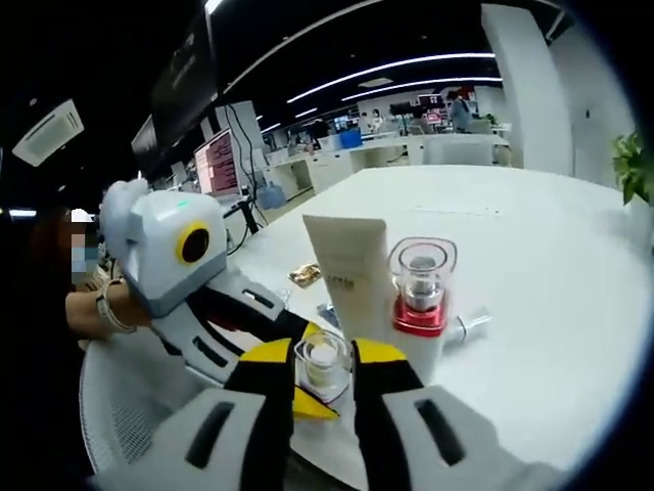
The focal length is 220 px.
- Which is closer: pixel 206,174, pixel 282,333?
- Pixel 282,333 is nearer the lens.
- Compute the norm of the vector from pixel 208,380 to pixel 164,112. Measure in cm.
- Estimated: 92.4 centimetres.
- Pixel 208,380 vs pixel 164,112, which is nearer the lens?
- Pixel 208,380 is in front.
